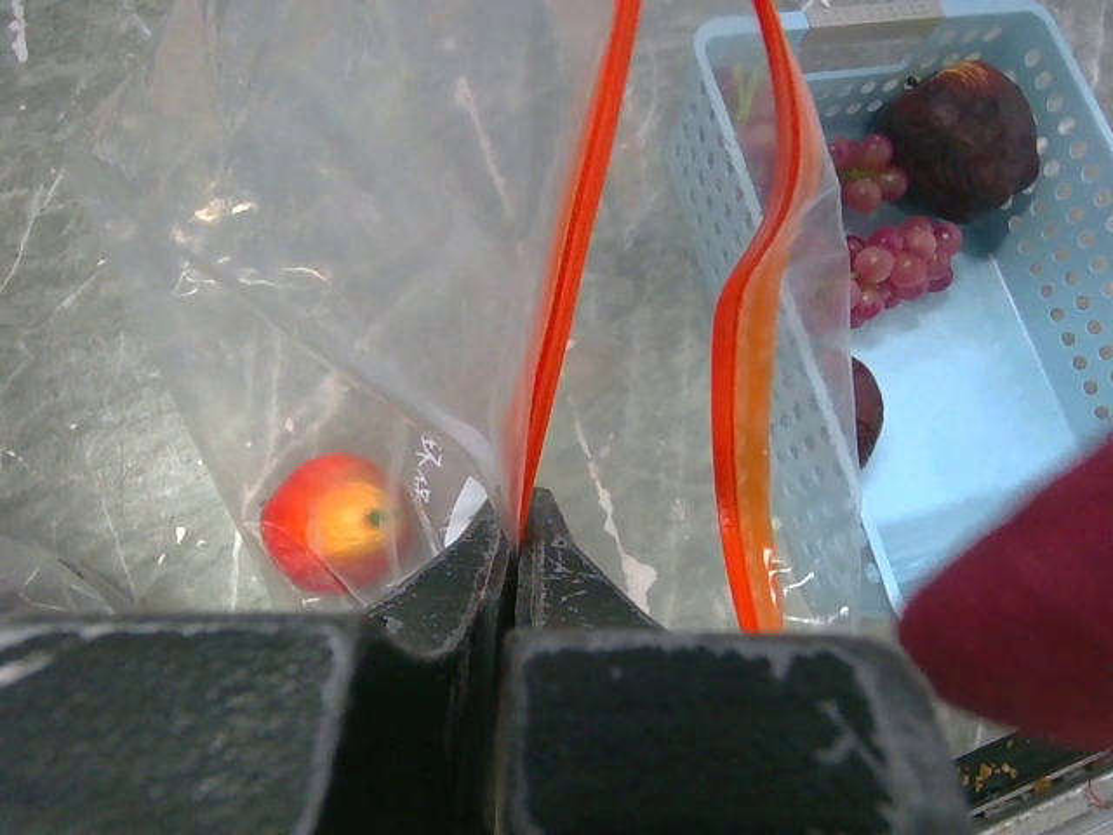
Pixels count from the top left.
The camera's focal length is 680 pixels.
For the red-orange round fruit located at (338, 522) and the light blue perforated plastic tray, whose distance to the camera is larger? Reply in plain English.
The light blue perforated plastic tray, it's more distant.
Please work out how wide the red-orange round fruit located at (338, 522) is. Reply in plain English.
Something like 5.6 cm.
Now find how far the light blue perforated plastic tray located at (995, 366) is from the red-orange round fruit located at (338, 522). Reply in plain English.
I get 36.9 cm.
